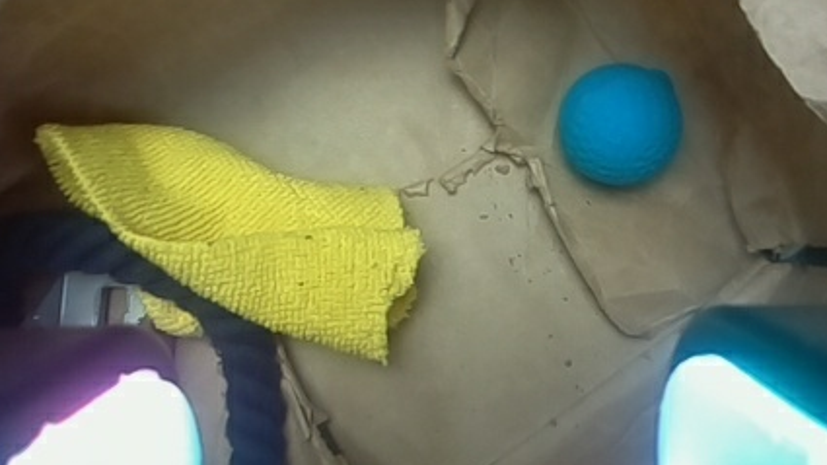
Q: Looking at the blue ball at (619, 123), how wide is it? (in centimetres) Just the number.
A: 3.9
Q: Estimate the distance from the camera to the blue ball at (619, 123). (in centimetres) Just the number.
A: 20.8
